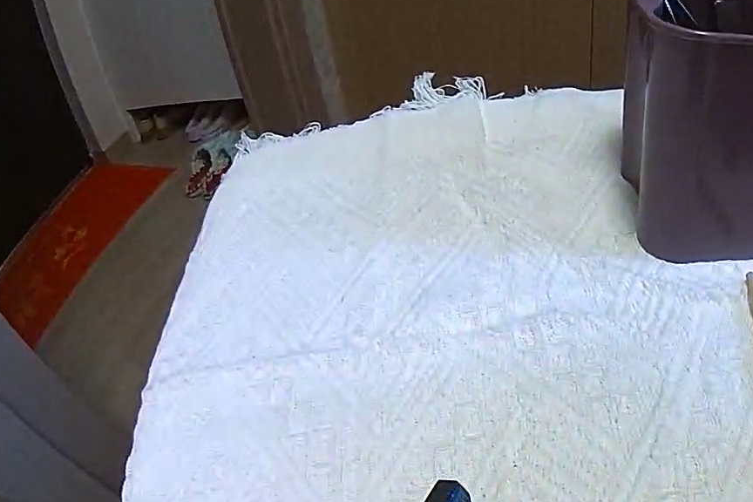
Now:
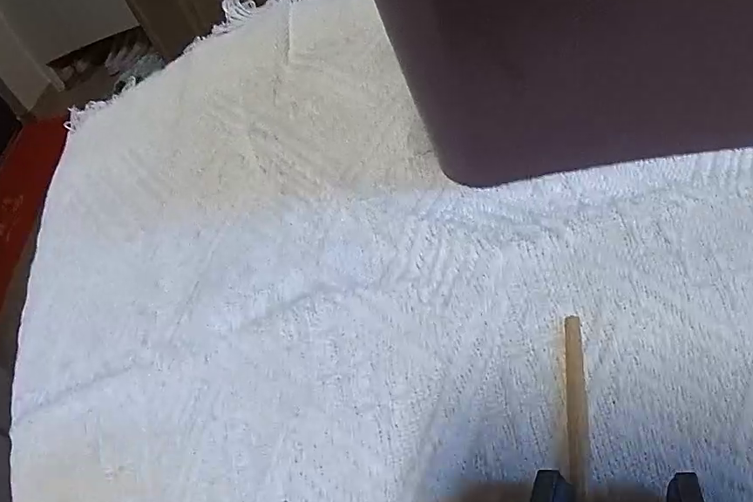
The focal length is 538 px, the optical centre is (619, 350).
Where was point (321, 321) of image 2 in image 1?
[556, 334]
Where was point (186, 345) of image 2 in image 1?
[409, 338]
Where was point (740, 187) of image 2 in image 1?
out of view
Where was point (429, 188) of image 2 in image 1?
[633, 257]
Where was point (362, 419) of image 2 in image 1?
[594, 406]
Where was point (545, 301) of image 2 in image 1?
[732, 340]
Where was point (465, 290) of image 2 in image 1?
[674, 327]
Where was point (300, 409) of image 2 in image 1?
[535, 395]
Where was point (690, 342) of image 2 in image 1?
out of view
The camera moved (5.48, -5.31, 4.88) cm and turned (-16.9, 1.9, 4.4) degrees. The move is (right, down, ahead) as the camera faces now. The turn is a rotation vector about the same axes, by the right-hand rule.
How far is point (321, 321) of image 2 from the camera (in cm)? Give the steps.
In image 1: (556, 334)
Lens distortion: too large to triangulate
Depth: about 14.2 cm
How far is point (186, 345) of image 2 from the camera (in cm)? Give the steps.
In image 1: (409, 338)
Lens distortion: too large to triangulate
Depth: about 13.7 cm
